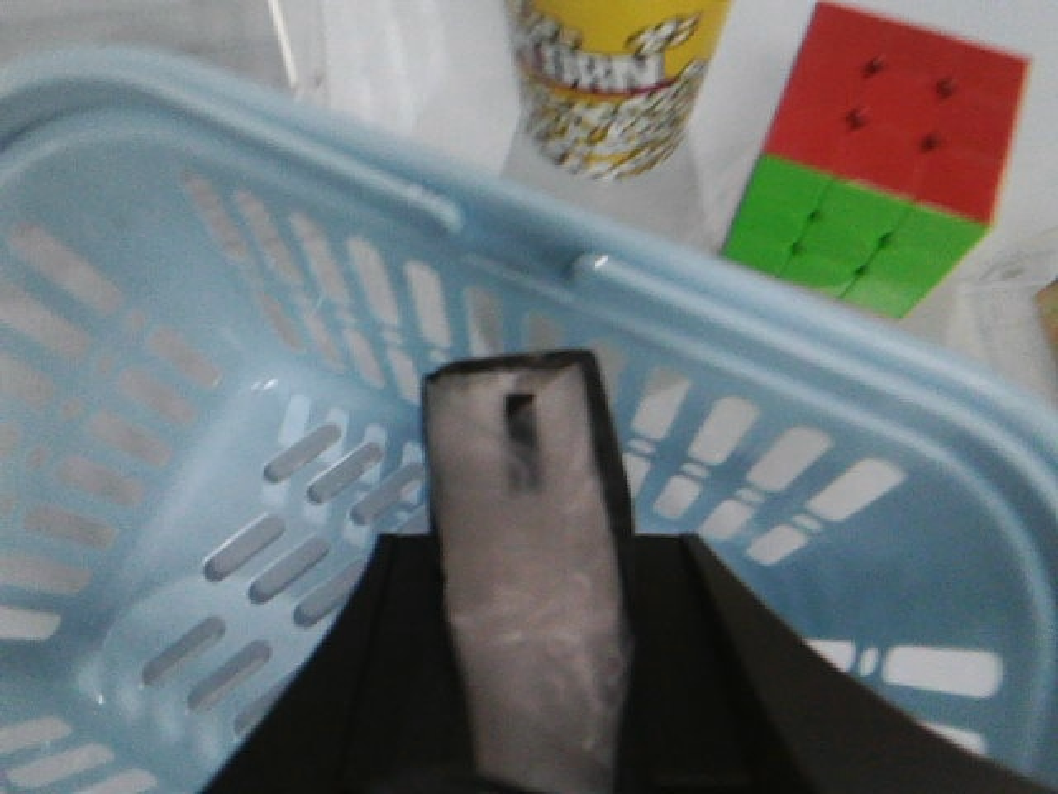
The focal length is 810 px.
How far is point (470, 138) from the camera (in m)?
0.424
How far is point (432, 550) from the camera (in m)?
0.106
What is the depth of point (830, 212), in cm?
33.1
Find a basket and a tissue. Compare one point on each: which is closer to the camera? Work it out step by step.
Basket: pixel (496, 224), depth ≈ 20.4 cm
Tissue: pixel (526, 530), depth ≈ 9.8 cm
Compare the depths: 9.8 < 20.4
Answer: tissue
